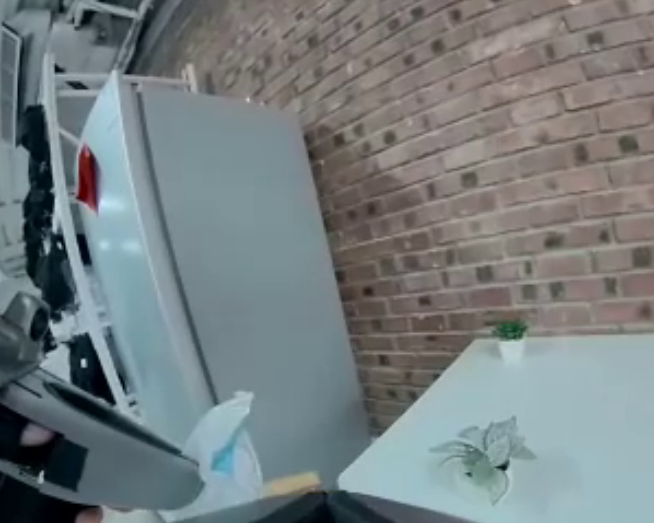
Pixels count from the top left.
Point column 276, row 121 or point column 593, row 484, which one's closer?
Point column 593, row 484
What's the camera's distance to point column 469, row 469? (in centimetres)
25.8 cm
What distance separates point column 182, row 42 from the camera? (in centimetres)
157.2 cm
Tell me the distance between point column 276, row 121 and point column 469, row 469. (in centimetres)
97.7 cm
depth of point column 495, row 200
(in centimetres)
76.8 cm
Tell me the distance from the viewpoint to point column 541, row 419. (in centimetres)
39.1 cm
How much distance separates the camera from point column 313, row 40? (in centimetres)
104.7 cm
